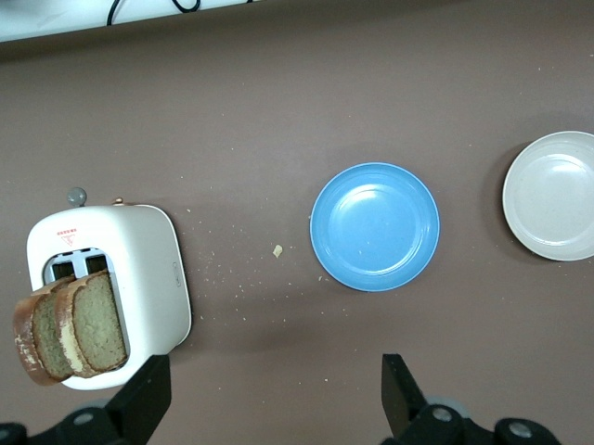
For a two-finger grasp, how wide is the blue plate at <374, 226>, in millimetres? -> Around 199 millimetres across.
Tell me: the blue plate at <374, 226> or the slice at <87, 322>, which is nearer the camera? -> Pretty sure it's the slice.
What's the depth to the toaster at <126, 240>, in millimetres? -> 432 millimetres, roughly.
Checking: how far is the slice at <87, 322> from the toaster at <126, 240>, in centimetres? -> approx 10.1 centimetres
